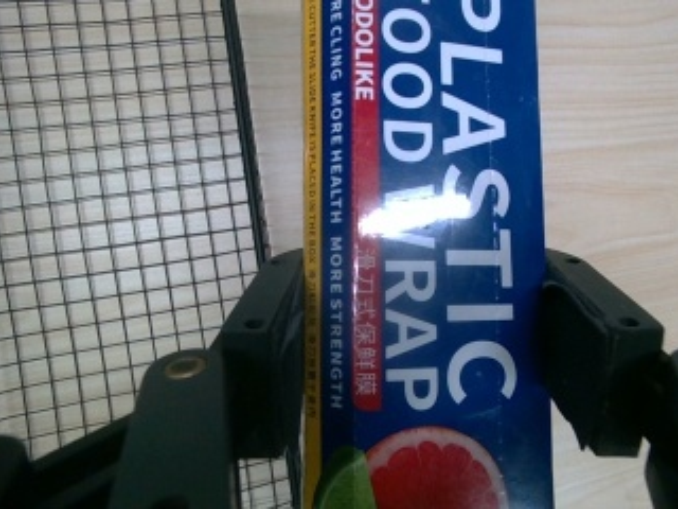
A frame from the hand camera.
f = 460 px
Q: How far away does pixel [140, 30] sit from the point where this was shot? Say it as you would aloud.
A: twenty-five centimetres
Q: Depth of pixel [587, 344] from the viewer? Say it as you would aloud.
A: seven centimetres
Q: From where this photo was taken, how far away is pixel [87, 162]? Say it as you would aloud.
A: twenty-five centimetres
Q: Give me the range from the camera to pixel [73, 276]. Say it as you would aloud.
A: twenty-five centimetres
Q: Is it pixel [399, 469] or pixel [104, 412] that's farther from the camera?
A: pixel [104, 412]
Q: How far off is pixel [39, 372] from whoever took this picture? Say it as you would aloud.
A: twenty-five centimetres
Q: how far between pixel [587, 344] and pixel [140, 30]
Say it as you would aloud.
A: twenty-seven centimetres
